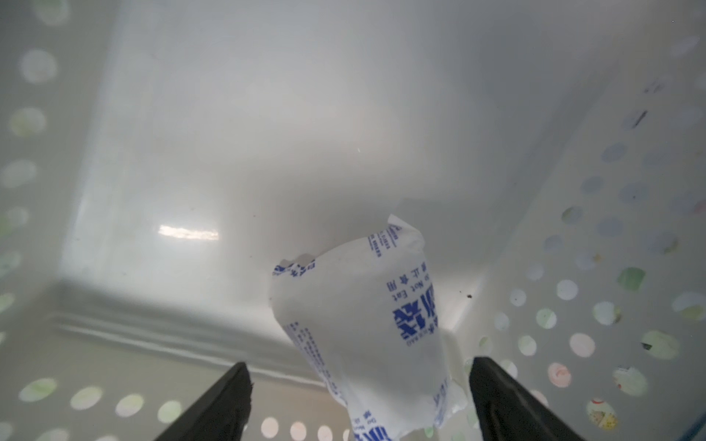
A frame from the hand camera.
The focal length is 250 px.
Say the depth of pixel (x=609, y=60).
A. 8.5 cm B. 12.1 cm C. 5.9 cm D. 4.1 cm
B. 12.1 cm
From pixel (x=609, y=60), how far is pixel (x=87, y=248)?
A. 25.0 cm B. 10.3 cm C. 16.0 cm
A. 25.0 cm
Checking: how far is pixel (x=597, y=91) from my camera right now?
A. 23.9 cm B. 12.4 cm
B. 12.4 cm
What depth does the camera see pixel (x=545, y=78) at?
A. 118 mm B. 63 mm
A. 118 mm
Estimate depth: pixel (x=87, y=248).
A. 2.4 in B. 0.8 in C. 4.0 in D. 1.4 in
C. 4.0 in
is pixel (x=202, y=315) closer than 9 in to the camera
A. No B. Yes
B. Yes
